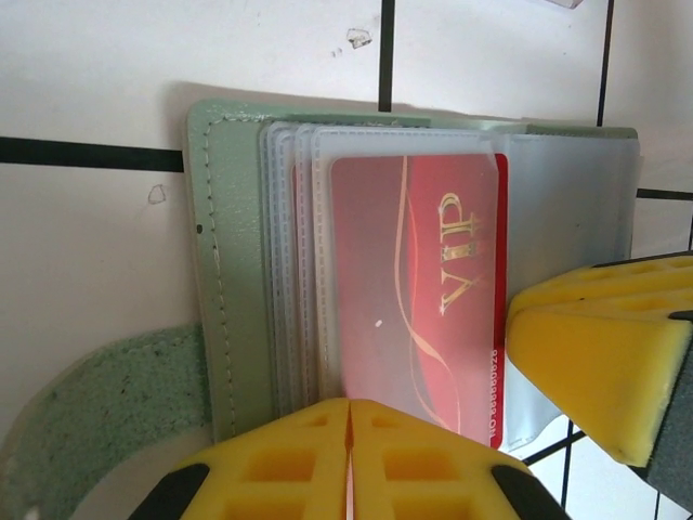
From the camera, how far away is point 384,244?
9.5 centimetres

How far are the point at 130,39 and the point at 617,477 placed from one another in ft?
0.83

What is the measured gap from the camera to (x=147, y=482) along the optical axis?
8.1cm

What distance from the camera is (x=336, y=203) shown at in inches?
3.45

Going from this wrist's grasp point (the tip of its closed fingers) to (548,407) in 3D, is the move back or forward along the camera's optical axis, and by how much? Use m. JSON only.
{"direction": "forward", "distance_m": 0.051}

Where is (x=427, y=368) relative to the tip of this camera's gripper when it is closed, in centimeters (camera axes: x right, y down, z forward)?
(1.9, -0.8, 1.3)

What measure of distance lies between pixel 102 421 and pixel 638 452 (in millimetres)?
106

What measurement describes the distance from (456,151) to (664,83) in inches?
5.50

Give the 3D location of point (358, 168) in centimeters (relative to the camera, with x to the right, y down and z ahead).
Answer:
(0.3, -2.0, 9.0)

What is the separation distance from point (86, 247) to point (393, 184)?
61 mm

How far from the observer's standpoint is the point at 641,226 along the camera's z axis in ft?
0.60

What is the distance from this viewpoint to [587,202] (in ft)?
0.46

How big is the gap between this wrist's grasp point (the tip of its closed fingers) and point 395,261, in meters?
0.04

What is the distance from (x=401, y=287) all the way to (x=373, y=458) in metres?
0.04

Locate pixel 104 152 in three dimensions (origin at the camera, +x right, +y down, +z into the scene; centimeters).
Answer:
(-4.1, -1.9, 7.2)

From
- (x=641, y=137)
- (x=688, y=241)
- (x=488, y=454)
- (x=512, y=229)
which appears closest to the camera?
(x=488, y=454)

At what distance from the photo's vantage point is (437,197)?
0.10m

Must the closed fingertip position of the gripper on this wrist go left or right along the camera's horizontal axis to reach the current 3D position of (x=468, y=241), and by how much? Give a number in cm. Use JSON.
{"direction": "right", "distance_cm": 3.0}

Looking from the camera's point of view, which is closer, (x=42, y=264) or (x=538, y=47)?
(x=42, y=264)

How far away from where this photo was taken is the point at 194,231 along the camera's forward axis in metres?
0.08

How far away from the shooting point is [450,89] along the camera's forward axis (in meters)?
0.11

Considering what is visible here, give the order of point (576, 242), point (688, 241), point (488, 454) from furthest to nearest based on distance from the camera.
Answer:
point (688, 241)
point (576, 242)
point (488, 454)

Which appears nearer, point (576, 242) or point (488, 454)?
point (488, 454)

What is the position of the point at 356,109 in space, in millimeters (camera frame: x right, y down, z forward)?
(3, -35, 97)

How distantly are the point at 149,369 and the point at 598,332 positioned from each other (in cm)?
9.4

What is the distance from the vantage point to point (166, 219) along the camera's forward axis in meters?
0.08
